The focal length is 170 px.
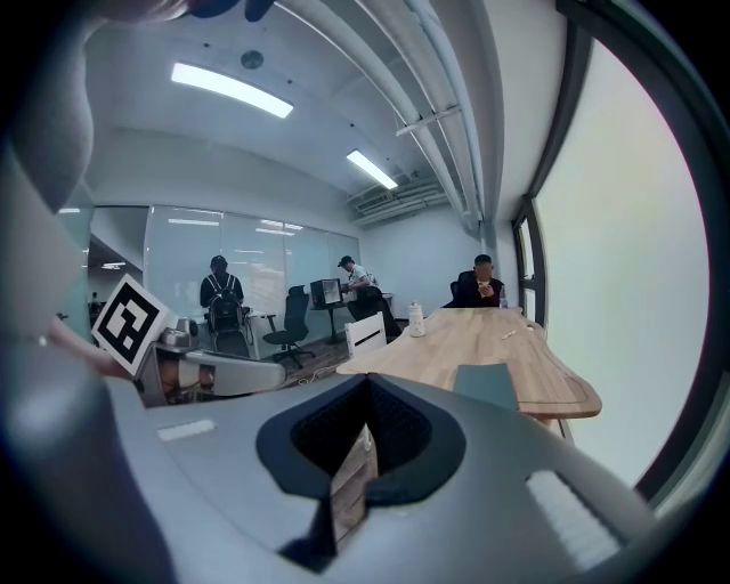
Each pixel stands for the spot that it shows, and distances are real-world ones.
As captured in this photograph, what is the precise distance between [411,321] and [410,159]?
9.918 feet

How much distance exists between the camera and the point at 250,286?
242.0 cm

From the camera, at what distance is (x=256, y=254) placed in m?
2.507

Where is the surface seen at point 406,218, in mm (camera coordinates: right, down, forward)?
(951, -1686, 3926)

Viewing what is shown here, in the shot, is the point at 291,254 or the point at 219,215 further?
the point at 291,254

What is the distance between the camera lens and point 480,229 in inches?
104.00

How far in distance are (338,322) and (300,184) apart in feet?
9.787

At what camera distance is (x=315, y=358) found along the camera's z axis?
7.849 ft

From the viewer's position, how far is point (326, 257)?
370.4 cm

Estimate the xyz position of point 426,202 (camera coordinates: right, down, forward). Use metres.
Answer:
(1.233, -1.802, 3.289)

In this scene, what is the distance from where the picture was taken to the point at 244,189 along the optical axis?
7.422 ft

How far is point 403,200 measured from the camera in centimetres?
346.1

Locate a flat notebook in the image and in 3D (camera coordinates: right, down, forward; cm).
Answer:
(493, 384), at (32.6, 25.0, 35.1)

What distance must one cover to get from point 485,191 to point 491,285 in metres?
1.074

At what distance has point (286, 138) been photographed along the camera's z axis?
2.013m

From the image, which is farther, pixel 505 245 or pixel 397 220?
pixel 397 220

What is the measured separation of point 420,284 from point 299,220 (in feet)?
9.613

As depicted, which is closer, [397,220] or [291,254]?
[291,254]
